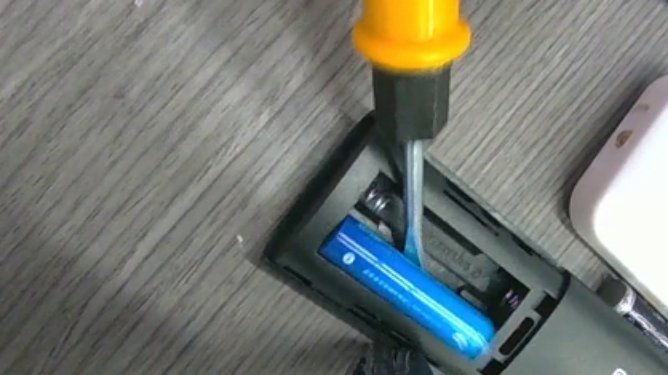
Q1. The bright blue battery length?
a) 3 centimetres b) 4 centimetres c) 2 centimetres d) 6 centimetres
A1. b)

Q2. Estimate how far from the lens the screwdriver is.
a) 10 centimetres b) 5 centimetres
A2. a)

Q3. Could you estimate how far the bright blue battery is from the camera?
a) 13 centimetres b) 36 centimetres c) 22 centimetres d) 59 centimetres
A3. a)

